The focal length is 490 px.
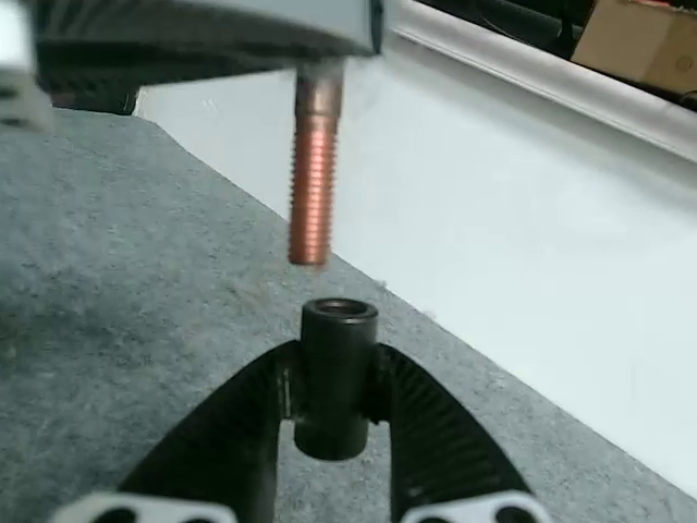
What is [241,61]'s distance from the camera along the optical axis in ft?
0.338

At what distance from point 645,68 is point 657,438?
30.4cm

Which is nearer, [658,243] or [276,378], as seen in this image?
[276,378]

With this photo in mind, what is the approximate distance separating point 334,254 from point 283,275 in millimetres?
103

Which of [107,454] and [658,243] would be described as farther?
[658,243]

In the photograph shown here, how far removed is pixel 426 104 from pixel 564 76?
13.6cm

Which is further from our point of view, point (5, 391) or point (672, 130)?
point (672, 130)

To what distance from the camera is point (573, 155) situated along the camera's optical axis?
0.423 m

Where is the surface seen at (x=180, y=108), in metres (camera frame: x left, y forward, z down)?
(0.241, 0.656, -0.204)

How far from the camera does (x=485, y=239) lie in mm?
473

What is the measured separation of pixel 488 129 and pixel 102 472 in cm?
39.6

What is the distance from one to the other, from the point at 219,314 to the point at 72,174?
237 millimetres

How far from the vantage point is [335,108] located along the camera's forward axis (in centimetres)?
11.5

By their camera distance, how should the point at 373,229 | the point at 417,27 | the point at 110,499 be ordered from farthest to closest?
the point at 373,229
the point at 417,27
the point at 110,499

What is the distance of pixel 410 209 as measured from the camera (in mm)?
508

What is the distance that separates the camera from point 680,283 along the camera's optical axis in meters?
0.398

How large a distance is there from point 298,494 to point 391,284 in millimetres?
294

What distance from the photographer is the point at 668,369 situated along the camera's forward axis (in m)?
0.411

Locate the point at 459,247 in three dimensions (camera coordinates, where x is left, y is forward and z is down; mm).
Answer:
(-97, 488, -14)

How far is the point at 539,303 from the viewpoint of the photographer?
45.6cm

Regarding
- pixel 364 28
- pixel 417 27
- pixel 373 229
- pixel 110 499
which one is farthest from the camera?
pixel 373 229

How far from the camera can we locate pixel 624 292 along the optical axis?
0.419 m

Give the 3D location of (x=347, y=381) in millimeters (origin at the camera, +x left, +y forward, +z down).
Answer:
(3, 121, 30)
